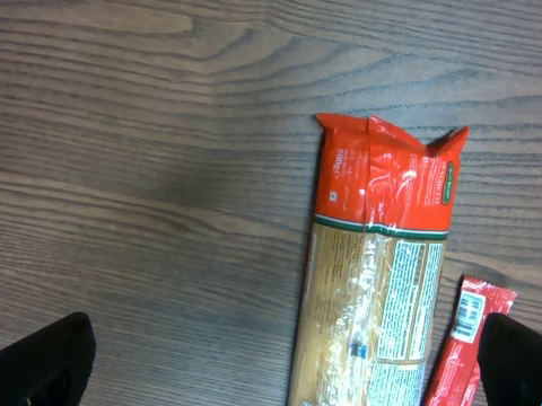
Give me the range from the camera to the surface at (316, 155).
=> It's roughly 241 mm from the lens.
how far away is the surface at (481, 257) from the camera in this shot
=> I'd estimate 243 mm.
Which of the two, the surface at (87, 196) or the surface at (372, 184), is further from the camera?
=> The surface at (87, 196) is the farther one.
